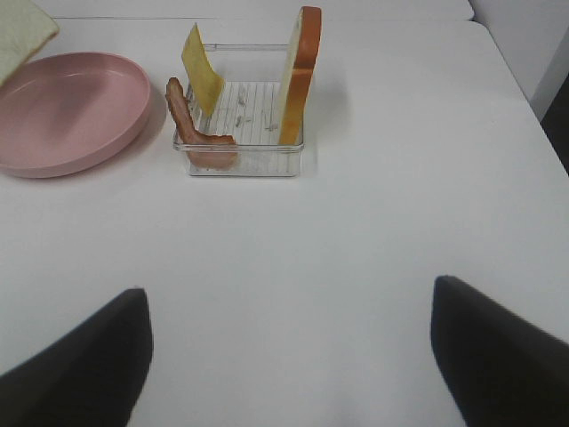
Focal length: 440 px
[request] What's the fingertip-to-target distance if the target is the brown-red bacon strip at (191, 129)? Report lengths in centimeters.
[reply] 36.8 centimetres
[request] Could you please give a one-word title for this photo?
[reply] Tabletop
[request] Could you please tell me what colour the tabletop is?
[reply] The tabletop is white.
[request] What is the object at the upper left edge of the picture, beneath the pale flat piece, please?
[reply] A round, shallow dish
